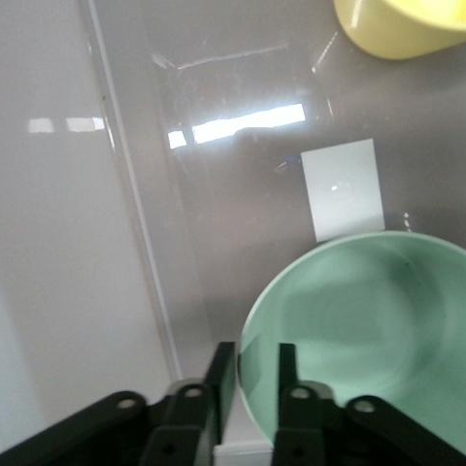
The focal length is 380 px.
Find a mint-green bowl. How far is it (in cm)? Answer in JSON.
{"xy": [392, 340], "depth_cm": 20.4}
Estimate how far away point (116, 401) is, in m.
0.11
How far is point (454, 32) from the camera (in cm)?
9.5
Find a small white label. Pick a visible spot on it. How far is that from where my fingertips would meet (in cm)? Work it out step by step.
Where the fingertips would meet: at (256, 379), depth ≈ 16.4 cm
Small white label: at (343, 189), depth ≈ 18.8 cm
Ahead = object depth - fingertip depth = 18.8 - 16.4 = 2.4 cm
Right of the fingertips ≈ 4.2 cm
Down from the fingertips ≈ -8.6 cm
Straight-line distance = √(ahead² + right² + down²) = √(2.4² + 4.2² + (-8.6)²) = 9.9 cm
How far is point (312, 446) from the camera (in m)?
0.09
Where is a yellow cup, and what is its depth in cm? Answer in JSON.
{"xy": [432, 25], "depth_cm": 9.3}
